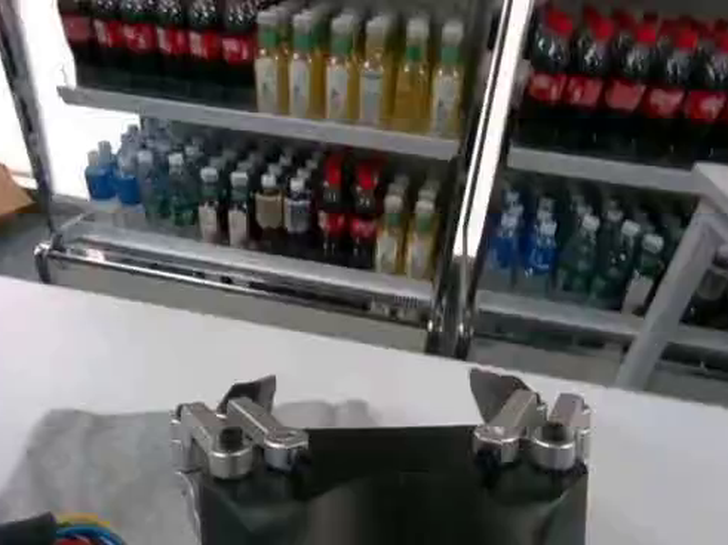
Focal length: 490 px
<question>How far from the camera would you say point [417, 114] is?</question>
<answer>Point [417, 114] has a depth from the camera of 994 mm.</answer>
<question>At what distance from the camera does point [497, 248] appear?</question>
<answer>Measured from the camera, point [497, 248] is 1061 mm away.</answer>
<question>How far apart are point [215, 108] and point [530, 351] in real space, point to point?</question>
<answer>Measured point to point, point [215, 108] and point [530, 351] are 875 mm apart.</answer>
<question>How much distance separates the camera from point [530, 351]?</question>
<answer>The range from the camera to point [530, 351] is 1129 mm.</answer>
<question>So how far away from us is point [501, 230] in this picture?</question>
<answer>The z-distance from the camera to point [501, 230] is 1054 mm.</answer>
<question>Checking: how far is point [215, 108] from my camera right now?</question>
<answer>The estimated depth of point [215, 108] from the camera is 1025 mm.</answer>
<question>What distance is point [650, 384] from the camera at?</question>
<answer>The range from the camera to point [650, 384] is 1066 mm.</answer>
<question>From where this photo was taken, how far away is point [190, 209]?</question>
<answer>The distance between the camera and point [190, 209] comes out to 1190 mm.</answer>
